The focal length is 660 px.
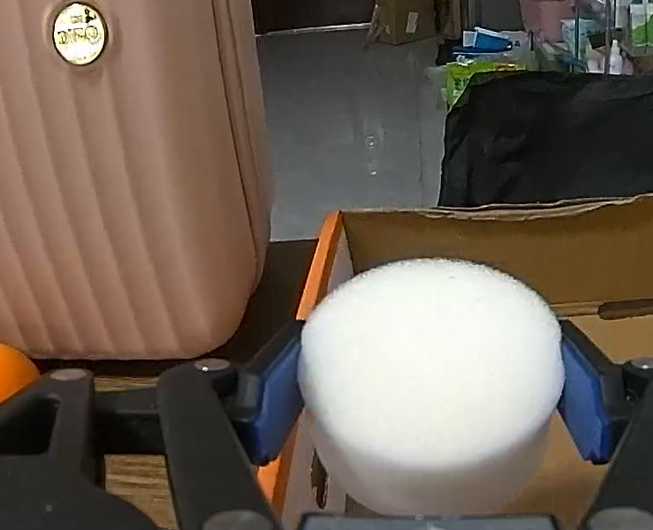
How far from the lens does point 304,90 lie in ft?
10.721

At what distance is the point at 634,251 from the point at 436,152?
87.19 inches

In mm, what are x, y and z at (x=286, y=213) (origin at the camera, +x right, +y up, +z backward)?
(-133, 170, -2203)

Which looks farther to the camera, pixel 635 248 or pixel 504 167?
pixel 504 167

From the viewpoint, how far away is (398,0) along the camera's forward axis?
3725 millimetres

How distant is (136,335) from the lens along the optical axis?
315 millimetres

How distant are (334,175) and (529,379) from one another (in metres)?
2.315

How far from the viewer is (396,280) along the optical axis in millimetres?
142

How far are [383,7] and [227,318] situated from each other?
3.818 meters

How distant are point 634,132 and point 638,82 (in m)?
0.085

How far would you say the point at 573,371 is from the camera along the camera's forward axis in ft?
0.400

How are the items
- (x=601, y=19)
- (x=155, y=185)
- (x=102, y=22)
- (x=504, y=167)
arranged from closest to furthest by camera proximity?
(x=102, y=22) < (x=155, y=185) < (x=504, y=167) < (x=601, y=19)

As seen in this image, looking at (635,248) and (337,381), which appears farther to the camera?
(635,248)

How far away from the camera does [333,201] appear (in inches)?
87.59

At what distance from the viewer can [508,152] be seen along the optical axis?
3.416ft

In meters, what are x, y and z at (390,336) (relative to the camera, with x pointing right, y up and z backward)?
(0.012, -0.014, -0.131)

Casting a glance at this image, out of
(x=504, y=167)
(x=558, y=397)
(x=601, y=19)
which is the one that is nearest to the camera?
(x=558, y=397)

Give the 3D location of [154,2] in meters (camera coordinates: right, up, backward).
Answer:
(-0.069, 0.097, -0.233)

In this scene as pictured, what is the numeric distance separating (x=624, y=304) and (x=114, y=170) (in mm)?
258

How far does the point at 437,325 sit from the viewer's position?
0.131m

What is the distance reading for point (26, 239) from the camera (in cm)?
29.0

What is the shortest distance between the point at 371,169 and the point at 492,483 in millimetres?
2328

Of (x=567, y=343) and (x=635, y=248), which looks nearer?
(x=567, y=343)
